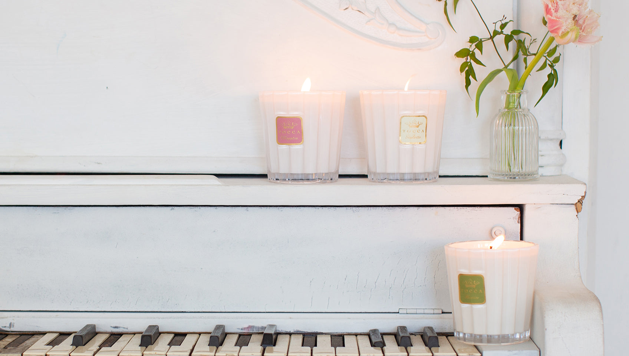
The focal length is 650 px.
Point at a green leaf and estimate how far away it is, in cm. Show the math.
Location: (485, 85)
Endpoints: (476, 115), (495, 69)
Span in the image = √((495 - 476)² + (115 - 69)²) = 50 px
Physical span ≈ 5.5 cm
Distance from the camera = focal length × physical span / span in the image = 650 × 5.5 / 50 = 71.5 cm
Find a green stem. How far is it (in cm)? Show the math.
Location: (534, 63)
Endpoints: (516, 89), (552, 36)
Span in the image = √((552 - 516)² + (89 - 36)²) = 64 px
Physical span ≈ 6.8 cm
Distance from the camera = focal length × physical span / span in the image = 650 × 6.8 / 64 = 69.1 cm
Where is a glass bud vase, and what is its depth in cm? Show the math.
Location: (514, 140)
Endpoints: (513, 179), (514, 90)
Span in the image = √((514 - 513)² + (179 - 90)²) = 89 px
Physical span ≈ 9.9 cm
Distance from the camera = focal length × physical span / span in the image = 650 × 9.9 / 89 = 72.3 cm
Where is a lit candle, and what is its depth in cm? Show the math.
Location: (492, 290)
Endpoints: (489, 241), (493, 343)
Span in the image = √((493 - 489)² + (343 - 241)²) = 102 px
Physical span ≈ 10.0 cm
Distance from the camera = focal length × physical span / span in the image = 650 × 10.0 / 102 = 63.7 cm
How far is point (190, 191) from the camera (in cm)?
69.4
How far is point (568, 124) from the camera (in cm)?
74.5
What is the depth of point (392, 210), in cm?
70.4
